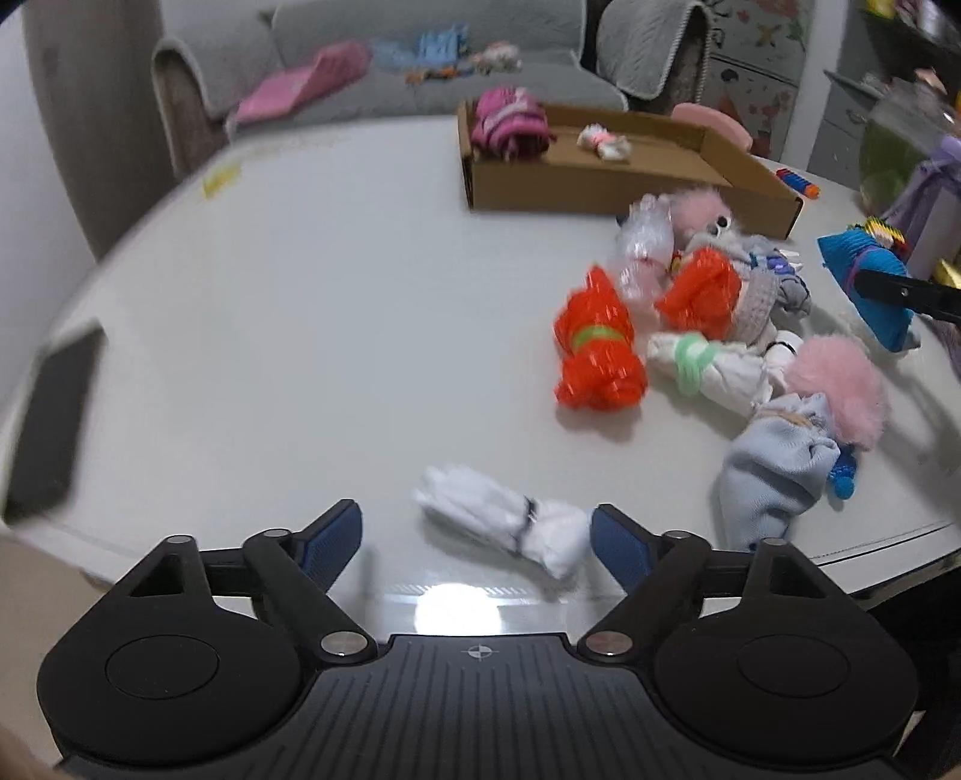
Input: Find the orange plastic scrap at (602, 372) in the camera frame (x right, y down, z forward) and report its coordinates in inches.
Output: 2.2, -0.7, 7.9
